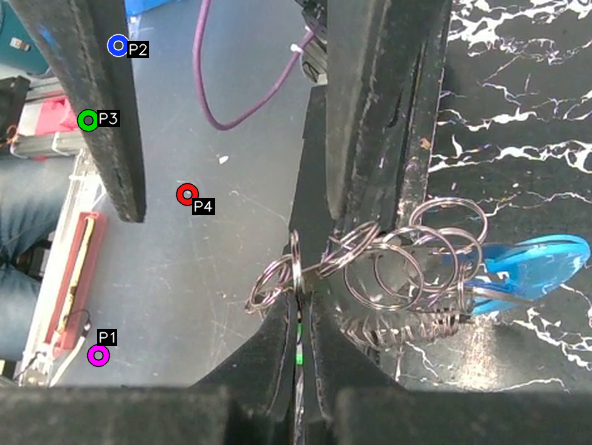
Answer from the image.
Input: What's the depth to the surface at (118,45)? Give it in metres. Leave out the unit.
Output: 0.101
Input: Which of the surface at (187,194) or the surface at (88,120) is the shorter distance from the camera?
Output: surface at (88,120)
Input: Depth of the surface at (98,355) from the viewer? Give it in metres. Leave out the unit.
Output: 0.681
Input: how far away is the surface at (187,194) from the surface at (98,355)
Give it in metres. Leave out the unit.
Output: 0.258
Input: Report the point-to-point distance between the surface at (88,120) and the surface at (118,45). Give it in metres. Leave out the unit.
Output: 0.016
